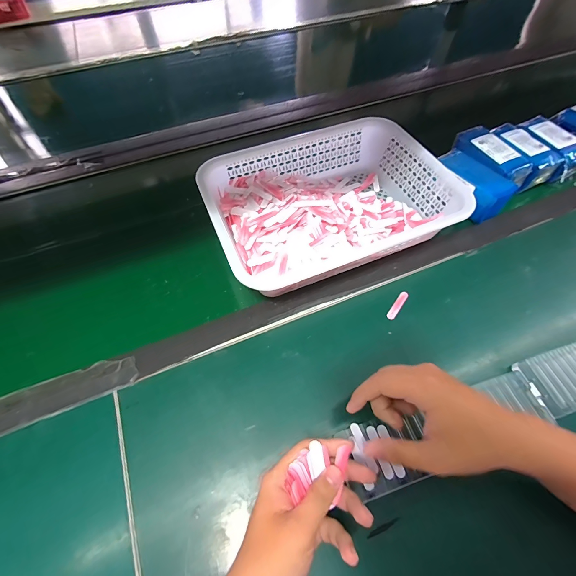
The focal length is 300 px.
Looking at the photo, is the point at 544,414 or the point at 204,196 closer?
the point at 544,414

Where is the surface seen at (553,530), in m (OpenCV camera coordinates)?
(0.248, 0.226, 0.283)

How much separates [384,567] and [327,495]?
0.109m

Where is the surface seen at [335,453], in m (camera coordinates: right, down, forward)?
(0.045, 0.155, 0.282)

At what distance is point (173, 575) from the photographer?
0.283 metres

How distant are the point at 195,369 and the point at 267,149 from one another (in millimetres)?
367

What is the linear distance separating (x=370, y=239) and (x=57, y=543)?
1.895 ft

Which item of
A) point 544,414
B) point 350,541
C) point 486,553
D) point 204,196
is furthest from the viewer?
point 204,196

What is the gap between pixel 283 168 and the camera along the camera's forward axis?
0.534 metres

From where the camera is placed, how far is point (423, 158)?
49.1 centimetres

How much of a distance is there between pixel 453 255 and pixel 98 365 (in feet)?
1.743

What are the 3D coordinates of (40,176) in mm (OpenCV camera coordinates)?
(-480, -217, 588)

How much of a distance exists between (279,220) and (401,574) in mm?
420

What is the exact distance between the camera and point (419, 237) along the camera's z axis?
0.458m

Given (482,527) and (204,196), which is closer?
(482,527)

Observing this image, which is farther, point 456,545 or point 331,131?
point 331,131

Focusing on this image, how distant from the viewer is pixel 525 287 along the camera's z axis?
44.4 centimetres

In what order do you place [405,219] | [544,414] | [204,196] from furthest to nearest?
[405,219]
[204,196]
[544,414]

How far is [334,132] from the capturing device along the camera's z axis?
0.531 metres

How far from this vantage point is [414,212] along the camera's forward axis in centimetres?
51.4

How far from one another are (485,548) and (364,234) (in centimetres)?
36.9

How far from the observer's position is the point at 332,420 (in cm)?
35.4

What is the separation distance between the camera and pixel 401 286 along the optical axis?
44.4 cm
